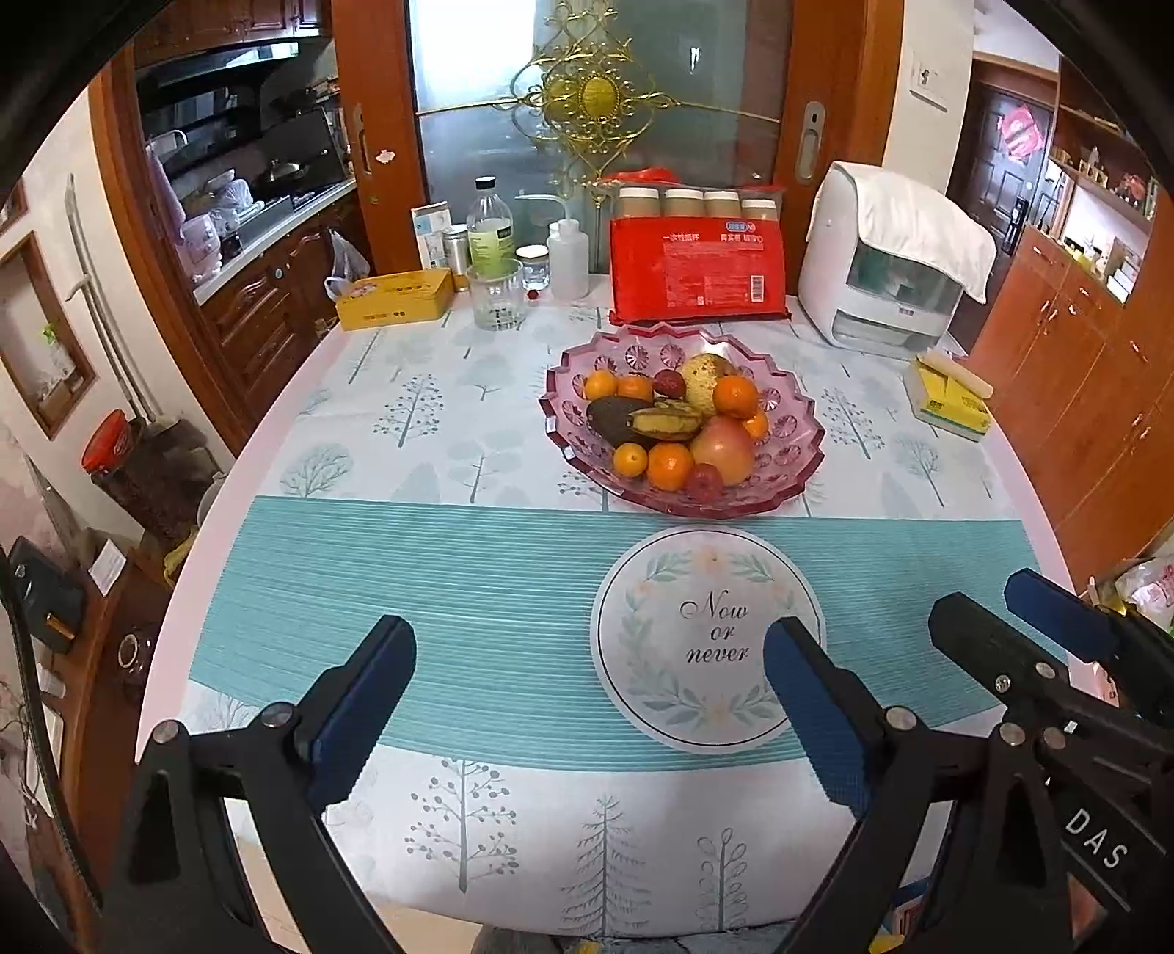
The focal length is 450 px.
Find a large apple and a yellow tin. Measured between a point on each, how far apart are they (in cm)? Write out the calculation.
Large apple: at (723, 448), depth ≈ 39.6 cm
Yellow tin: at (396, 298), depth ≈ 61.2 cm
Gap in the image plane ≈ 49.7 cm
Depth gap = 61.2 − 39.6 = 21.6 cm
Total distance = √(gap in the image plane² + depth gap²) = √(49.7² + 21.6²) = 54.2 cm
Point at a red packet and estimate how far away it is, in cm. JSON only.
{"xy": [696, 267], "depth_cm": 56.3}
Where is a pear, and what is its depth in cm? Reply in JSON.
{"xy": [701, 370], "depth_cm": 44.3}
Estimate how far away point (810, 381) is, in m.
0.556
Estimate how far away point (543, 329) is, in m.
0.618
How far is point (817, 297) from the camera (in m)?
0.602
